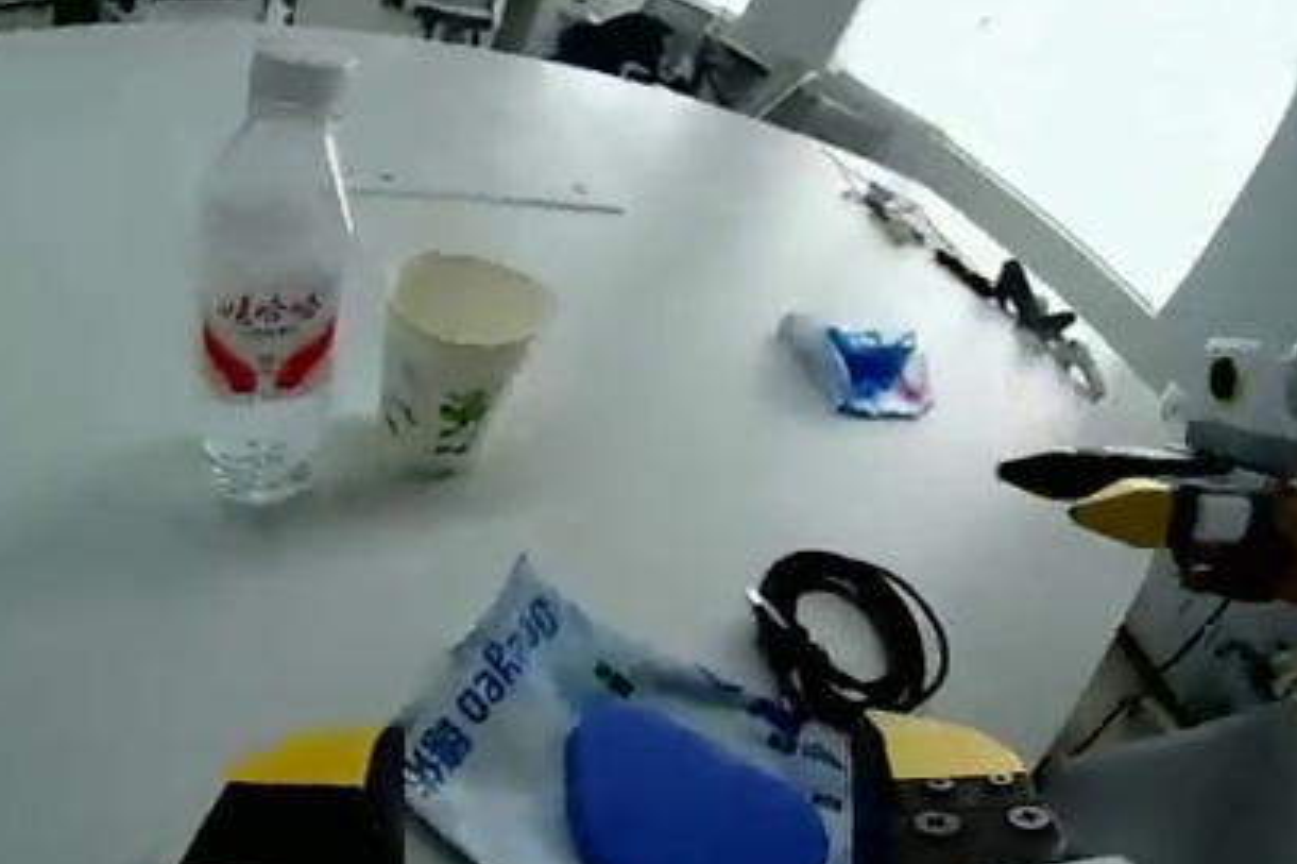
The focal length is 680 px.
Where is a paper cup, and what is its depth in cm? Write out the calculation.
Position in the image: (466, 317)
Edges: (393, 443), (491, 261)
Size in the image = sqrt((491 - 393)^2 + (443 - 261)^2) = 207 px
Physical size ≈ 9.3 cm
Distance from the camera = focal length * physical size / size in the image = 680 * 9.3 / 207 = 30.6 cm
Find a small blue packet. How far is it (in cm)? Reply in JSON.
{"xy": [871, 374], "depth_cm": 53.6}
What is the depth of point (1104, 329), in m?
1.788
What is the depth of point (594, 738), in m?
0.225
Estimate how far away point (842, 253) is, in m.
0.821
